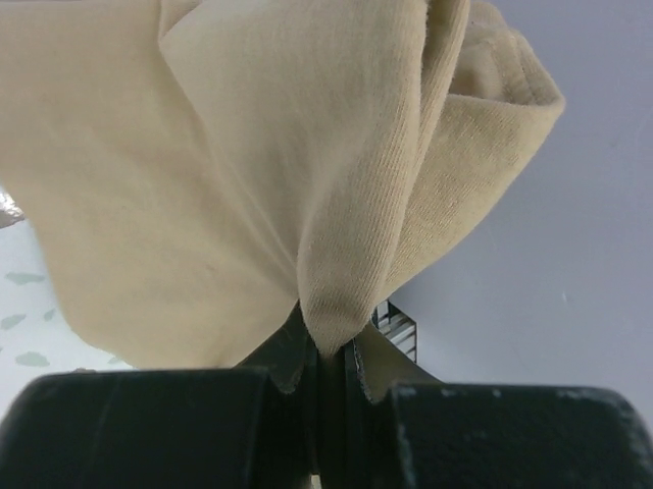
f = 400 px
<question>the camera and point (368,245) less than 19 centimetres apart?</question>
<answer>Yes.</answer>
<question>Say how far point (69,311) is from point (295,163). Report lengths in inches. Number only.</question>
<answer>8.7</answer>
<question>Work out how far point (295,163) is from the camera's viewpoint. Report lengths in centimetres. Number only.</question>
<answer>11.7</answer>
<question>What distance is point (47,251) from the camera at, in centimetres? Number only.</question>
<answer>23.4</answer>
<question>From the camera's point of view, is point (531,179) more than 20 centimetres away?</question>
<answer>Yes.</answer>
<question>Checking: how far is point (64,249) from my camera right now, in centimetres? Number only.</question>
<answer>23.3</answer>
